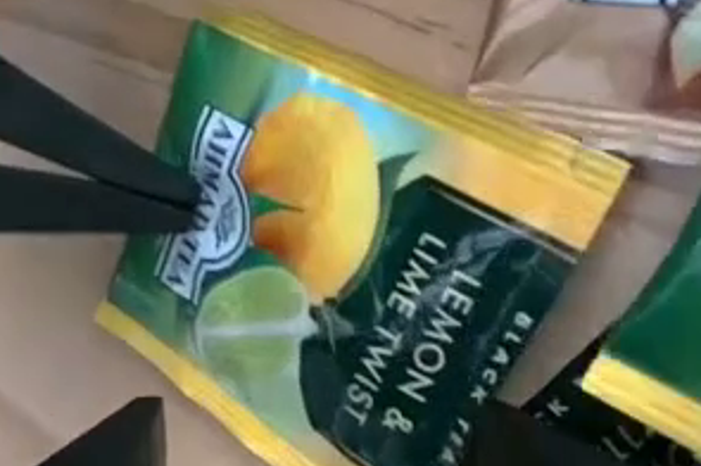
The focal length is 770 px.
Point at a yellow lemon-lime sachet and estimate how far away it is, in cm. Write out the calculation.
Pixel: (338, 307)
Endpoints: (231, 429), (418, 86)
Size in the image = sqrt((418 - 231)^2 + (429 - 86)^2) = 391 px
Actual size ≈ 6.2 cm
Depth = focal length * actual size / size in the image = 770 * 6.2 / 391 = 12.2 cm
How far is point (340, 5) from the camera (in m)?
0.11
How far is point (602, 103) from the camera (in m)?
0.09
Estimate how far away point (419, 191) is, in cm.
10.6
